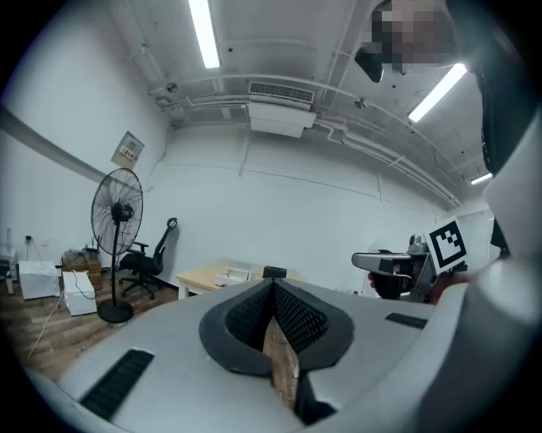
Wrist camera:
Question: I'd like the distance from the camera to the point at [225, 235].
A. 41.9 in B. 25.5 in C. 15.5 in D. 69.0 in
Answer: D.

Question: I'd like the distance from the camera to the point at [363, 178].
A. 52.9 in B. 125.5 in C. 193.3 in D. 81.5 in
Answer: D.

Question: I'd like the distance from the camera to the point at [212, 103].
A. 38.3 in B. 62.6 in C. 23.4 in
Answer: B.

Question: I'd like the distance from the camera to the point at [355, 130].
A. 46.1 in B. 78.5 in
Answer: B.

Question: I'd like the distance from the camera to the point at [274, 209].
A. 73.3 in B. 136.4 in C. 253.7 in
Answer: A.

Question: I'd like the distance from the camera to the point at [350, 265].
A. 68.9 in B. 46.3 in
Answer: A.

